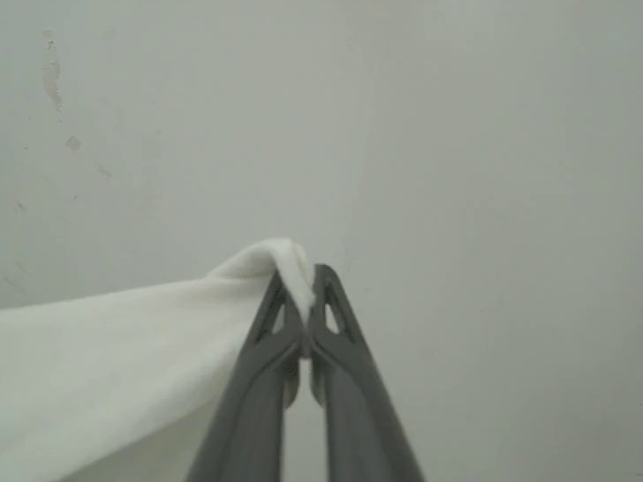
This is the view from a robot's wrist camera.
Prompt: How far is the spot at pixel (631, 345) from me, looking through this camera? Answer in centimeters.
Response: 52.6 cm

Prompt: I'd like the distance from the camera to the spot at pixel (610, 409). Answer in centimeters.
Response: 53.7 cm

Prompt: How far into the scene is the spot at pixel (615, 405), counting from the camera? Answer in centimeters.
Response: 53.6 cm

